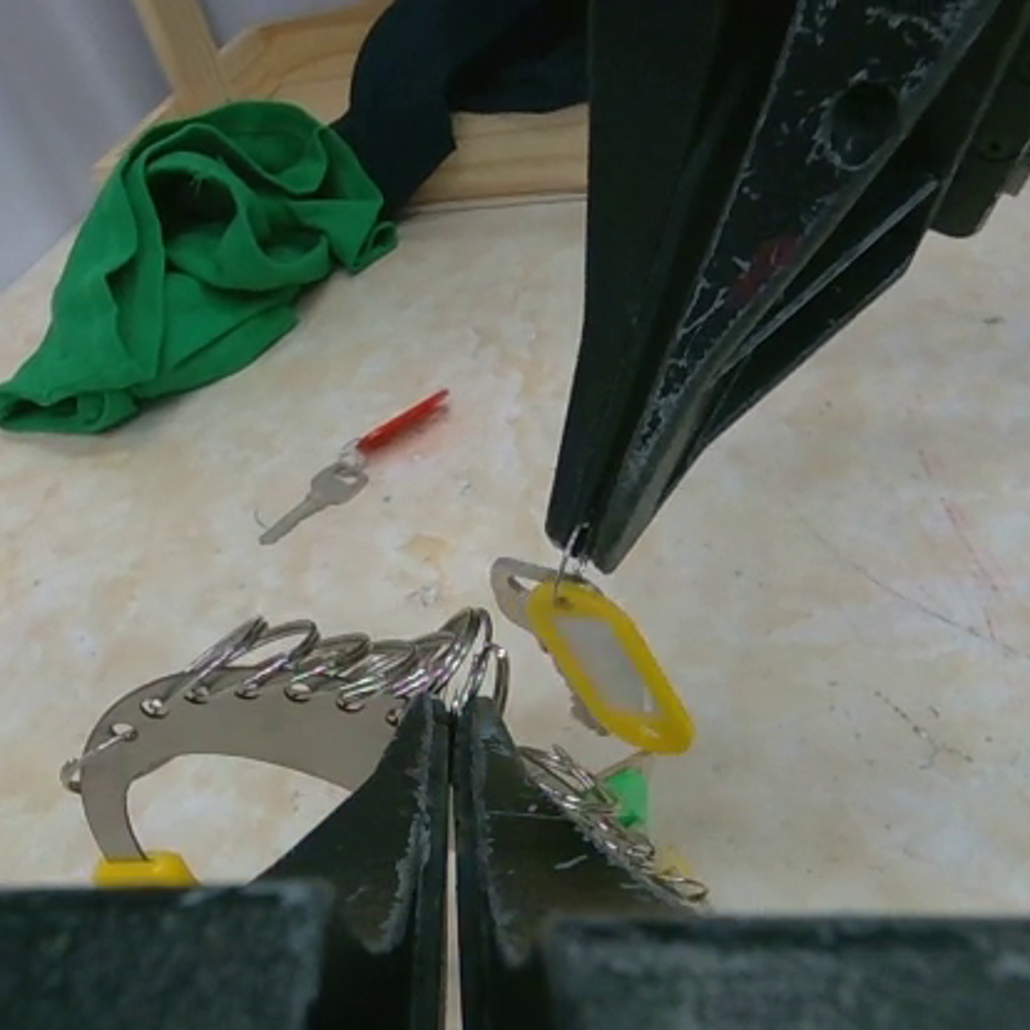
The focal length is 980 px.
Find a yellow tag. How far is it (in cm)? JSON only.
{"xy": [600, 653], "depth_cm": 17.9}
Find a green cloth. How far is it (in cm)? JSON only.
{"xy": [235, 205], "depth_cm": 48.0}
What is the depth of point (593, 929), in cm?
3.5
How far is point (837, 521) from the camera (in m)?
0.33
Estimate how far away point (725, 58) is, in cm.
11.6
